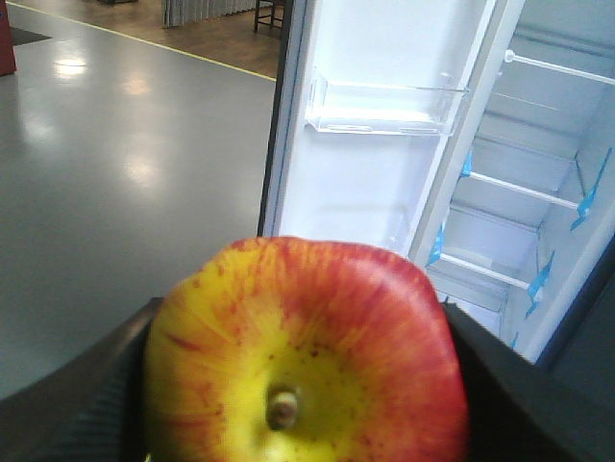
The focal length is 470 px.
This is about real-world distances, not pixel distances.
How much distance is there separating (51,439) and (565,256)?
1309 millimetres

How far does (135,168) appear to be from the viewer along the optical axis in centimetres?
273.9

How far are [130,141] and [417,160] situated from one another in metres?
2.46

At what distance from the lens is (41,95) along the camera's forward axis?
3403 millimetres

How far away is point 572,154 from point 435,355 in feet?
5.01

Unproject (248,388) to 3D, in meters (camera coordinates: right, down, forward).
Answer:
(-0.010, 0.032, 0.088)

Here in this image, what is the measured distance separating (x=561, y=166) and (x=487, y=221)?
282 mm

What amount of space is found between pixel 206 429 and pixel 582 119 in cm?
155.0

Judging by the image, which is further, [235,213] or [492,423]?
[235,213]

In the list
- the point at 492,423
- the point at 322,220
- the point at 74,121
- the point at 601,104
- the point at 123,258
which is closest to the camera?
the point at 492,423

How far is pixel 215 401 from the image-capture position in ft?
0.28

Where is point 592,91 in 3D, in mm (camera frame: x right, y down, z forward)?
(799, -344, 1335)

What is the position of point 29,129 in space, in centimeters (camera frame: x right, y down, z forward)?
(-169.0, -53.0, 295.9)

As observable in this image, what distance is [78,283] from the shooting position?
6.281ft

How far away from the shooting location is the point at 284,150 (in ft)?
2.89

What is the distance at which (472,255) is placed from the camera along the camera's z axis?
5.422ft

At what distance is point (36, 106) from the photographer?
325.1 centimetres

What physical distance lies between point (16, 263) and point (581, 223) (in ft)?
6.62

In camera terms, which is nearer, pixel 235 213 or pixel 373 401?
pixel 373 401

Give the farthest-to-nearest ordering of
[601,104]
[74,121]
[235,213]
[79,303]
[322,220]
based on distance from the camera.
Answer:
[74,121], [235,213], [79,303], [601,104], [322,220]

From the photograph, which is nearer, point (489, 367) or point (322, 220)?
point (489, 367)

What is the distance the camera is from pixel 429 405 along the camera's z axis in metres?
0.09

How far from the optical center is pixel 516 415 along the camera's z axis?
0.238 ft
